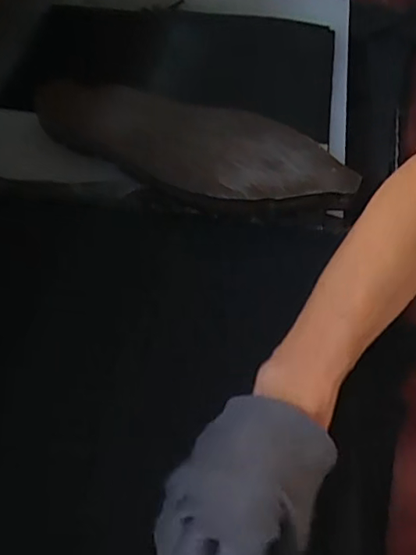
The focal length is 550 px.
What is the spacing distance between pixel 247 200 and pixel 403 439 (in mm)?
223

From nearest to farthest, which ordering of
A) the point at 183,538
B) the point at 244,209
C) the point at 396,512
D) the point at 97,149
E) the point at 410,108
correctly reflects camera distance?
the point at 183,538 → the point at 396,512 → the point at 244,209 → the point at 97,149 → the point at 410,108

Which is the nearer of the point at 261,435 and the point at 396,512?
the point at 261,435

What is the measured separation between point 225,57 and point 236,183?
1.144ft

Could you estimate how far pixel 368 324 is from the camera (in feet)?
1.103

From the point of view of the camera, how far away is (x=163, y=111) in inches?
20.02

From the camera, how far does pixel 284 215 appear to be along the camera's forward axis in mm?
457

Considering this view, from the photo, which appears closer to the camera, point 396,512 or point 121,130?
point 396,512

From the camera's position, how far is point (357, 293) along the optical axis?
33.8 centimetres

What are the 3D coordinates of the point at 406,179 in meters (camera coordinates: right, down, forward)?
(0.137, -0.068, 0.376)

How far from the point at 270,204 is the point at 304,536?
25.9 centimetres

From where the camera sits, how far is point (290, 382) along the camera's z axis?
320mm

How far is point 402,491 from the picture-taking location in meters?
0.395

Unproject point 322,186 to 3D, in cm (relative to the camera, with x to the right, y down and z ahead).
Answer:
(9.6, -7.6, 45.6)

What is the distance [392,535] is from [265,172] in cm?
29.6

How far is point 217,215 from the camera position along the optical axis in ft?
1.490

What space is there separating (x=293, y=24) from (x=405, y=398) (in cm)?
46.7

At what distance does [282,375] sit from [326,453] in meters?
0.051

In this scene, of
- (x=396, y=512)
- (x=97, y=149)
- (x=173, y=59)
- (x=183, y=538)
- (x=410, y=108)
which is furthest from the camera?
(x=173, y=59)

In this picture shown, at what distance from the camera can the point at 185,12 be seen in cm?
68.0

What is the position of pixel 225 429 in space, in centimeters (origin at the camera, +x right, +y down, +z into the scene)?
(1.0, 8.3, 29.7)

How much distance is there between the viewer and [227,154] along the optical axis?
475 millimetres
